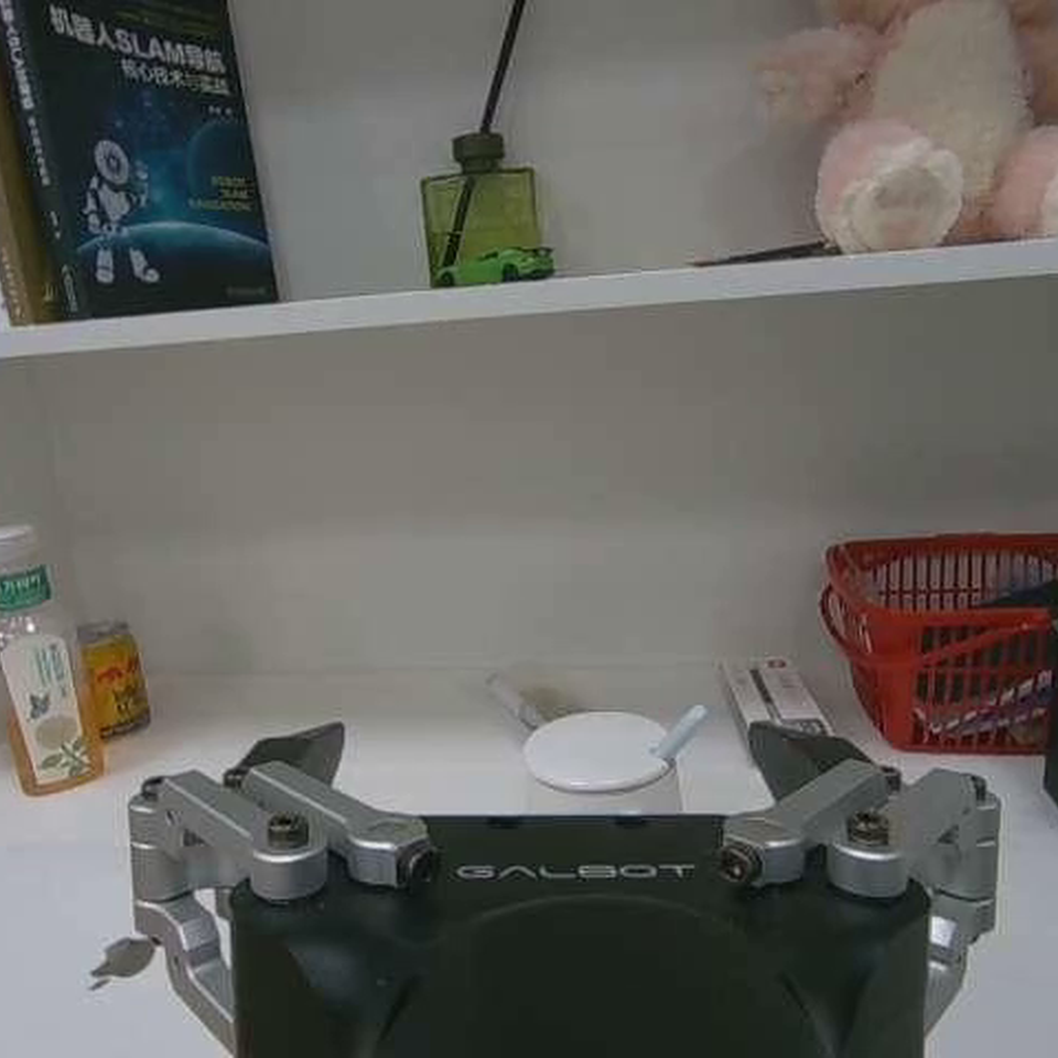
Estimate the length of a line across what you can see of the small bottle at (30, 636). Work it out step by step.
Physical size ≈ 19.9 cm
Edge pixels: (5, 527), (65, 787)
Apparent size = sqrt((65 - 5)^2 + (787 - 527)^2) = 267 px
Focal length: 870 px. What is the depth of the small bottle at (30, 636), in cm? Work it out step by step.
Distance from the camera = focal length * physical size / apparent size = 870 * 19.9 / 267 = 64.8 cm
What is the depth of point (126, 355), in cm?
76.7
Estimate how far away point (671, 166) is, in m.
0.667
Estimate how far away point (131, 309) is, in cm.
59.8
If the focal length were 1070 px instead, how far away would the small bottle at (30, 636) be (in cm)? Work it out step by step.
Distance from the camera = focal length * physical size / apparent size = 1070 * 19.9 / 267 = 79.7 cm
